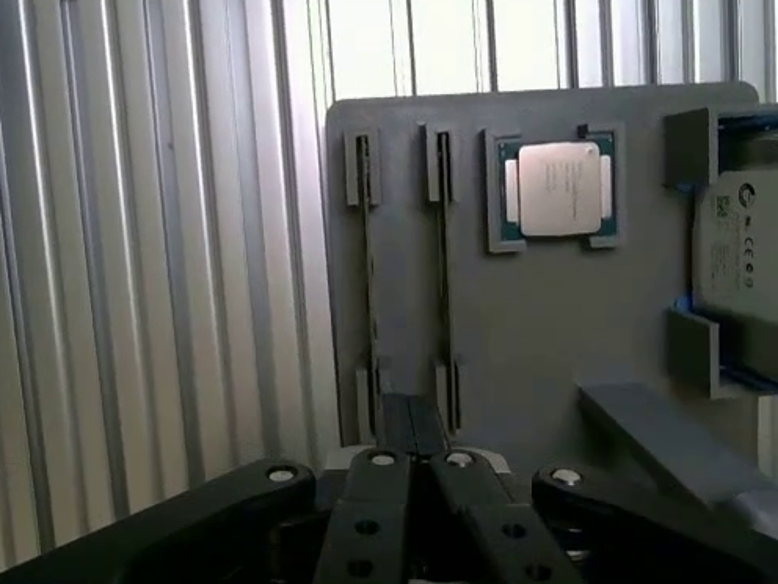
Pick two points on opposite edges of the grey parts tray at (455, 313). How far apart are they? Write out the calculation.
True size: about 17.3 cm
Edge pixels: (331, 290), (688, 274)
Size in pixels = sqrt((688 - 331)^2 + (290 - 274)^2) = 357 px
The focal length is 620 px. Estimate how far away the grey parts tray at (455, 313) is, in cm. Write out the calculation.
Distance from the camera = focal length * true size / size in pixels = 620 * 17.3 / 357 = 30.0 cm
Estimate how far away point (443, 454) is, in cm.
11.5
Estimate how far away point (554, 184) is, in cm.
28.1
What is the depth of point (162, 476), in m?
0.31
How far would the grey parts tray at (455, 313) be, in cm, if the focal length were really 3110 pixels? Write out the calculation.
Distance from the camera = focal length * true size / size in pixels = 3110 * 17.3 / 357 = 150.7 cm
